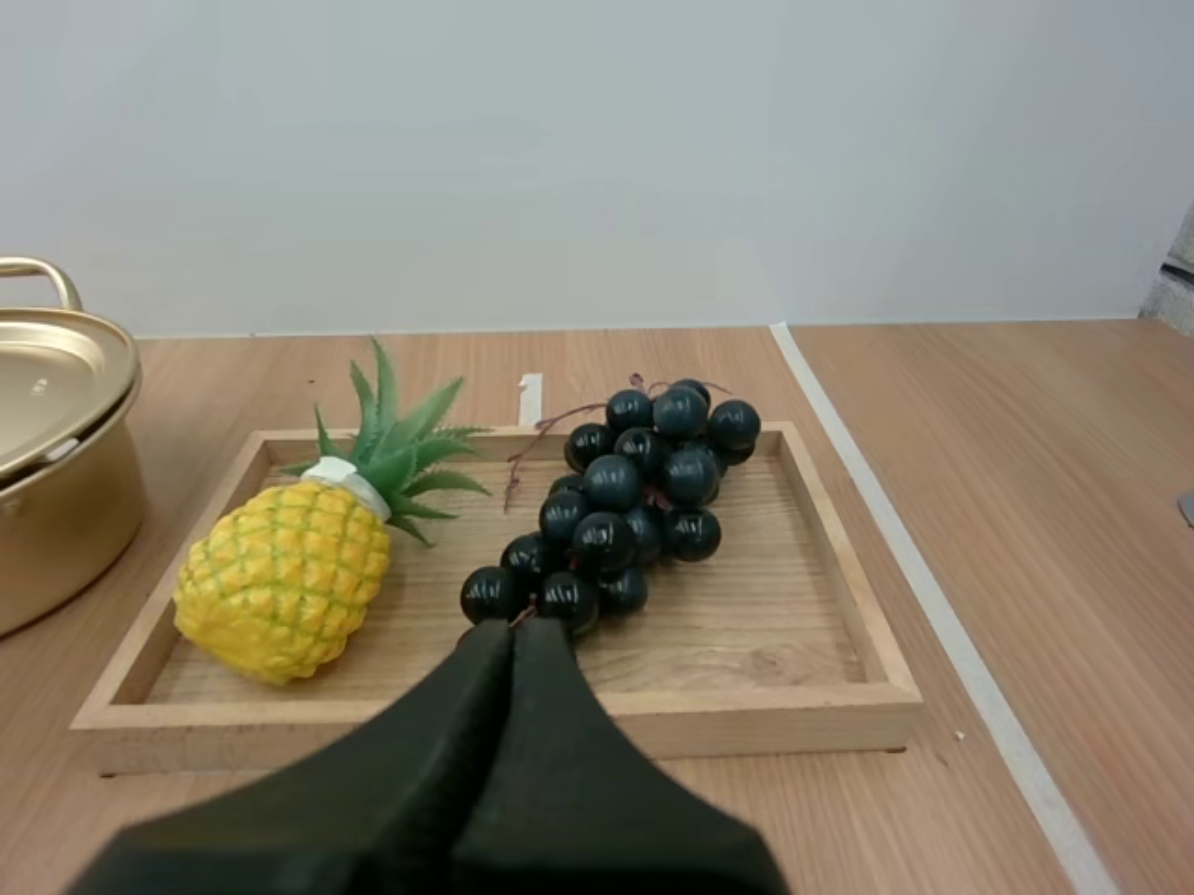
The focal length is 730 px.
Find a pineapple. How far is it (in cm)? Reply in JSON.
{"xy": [275, 588], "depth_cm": 21.6}
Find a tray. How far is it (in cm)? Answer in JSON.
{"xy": [760, 651], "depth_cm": 25.8}
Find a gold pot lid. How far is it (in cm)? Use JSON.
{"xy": [68, 362], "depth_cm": 30.4}
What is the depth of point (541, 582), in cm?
24.8
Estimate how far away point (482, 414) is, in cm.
40.0
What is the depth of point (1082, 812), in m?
0.221
